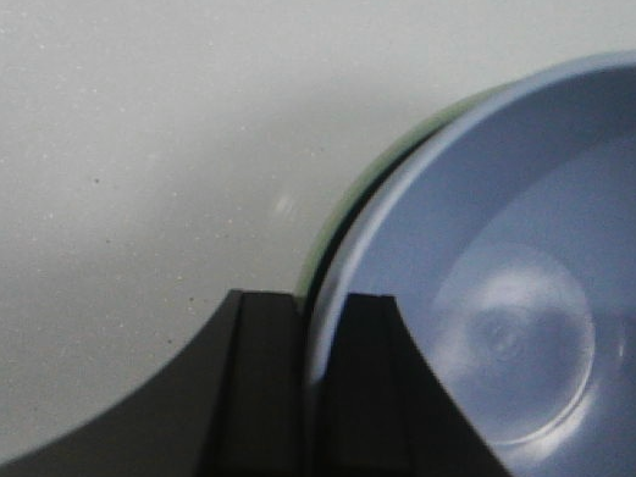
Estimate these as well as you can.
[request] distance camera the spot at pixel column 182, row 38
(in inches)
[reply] 6.8 in
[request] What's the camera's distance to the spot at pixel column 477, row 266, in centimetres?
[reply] 16.2 cm
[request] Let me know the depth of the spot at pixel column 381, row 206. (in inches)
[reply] 4.4 in
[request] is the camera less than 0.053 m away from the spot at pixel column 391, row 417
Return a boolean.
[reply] false
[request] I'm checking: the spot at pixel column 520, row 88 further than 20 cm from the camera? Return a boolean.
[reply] false
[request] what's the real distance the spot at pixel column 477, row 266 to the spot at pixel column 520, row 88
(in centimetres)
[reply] 5.6 cm
